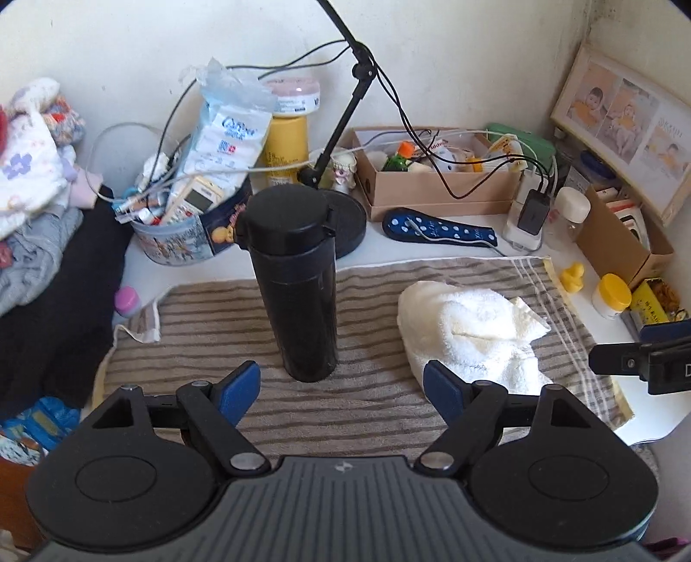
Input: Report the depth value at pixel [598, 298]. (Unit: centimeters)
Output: 39.8 centimeters.
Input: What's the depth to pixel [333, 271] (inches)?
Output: 9.5 inches.
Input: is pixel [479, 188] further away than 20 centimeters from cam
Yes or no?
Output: Yes.
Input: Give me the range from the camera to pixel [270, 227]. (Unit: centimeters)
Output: 18.8 centimeters.
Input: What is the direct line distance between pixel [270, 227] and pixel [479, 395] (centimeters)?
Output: 14.8 centimeters.
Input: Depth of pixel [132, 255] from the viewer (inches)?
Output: 18.7 inches.
